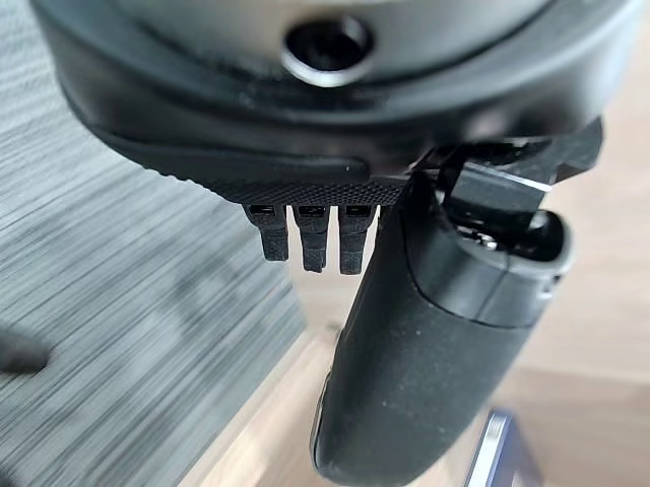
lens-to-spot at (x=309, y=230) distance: 13.4 cm
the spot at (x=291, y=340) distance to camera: 81.4 cm
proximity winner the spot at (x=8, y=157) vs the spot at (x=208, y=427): the spot at (x=8, y=157)
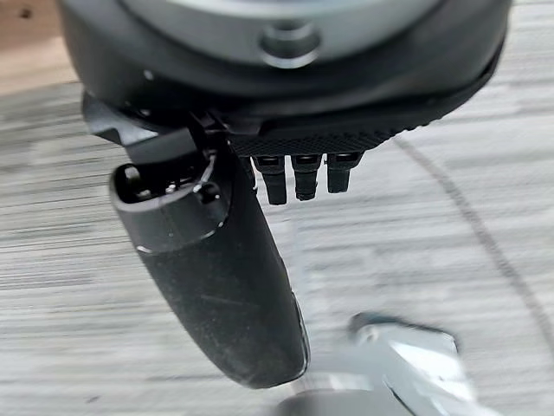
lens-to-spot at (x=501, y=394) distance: 49.3 cm
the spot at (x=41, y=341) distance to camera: 64.9 cm
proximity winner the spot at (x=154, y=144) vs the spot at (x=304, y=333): the spot at (x=154, y=144)
